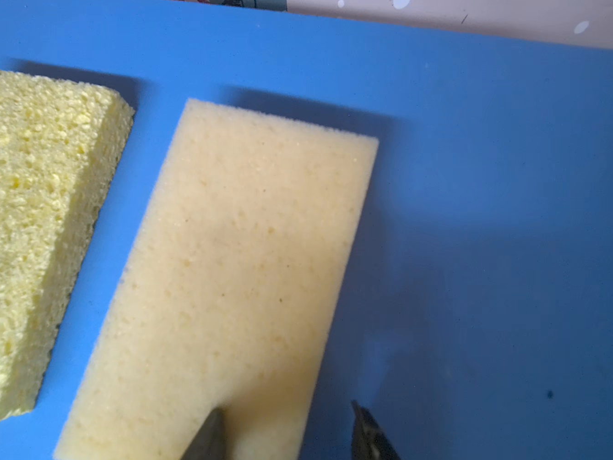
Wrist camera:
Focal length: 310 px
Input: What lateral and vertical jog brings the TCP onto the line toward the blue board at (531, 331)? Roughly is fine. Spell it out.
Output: right: eight centimetres, up: two centimetres
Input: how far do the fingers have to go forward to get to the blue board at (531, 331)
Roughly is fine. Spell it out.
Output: two centimetres
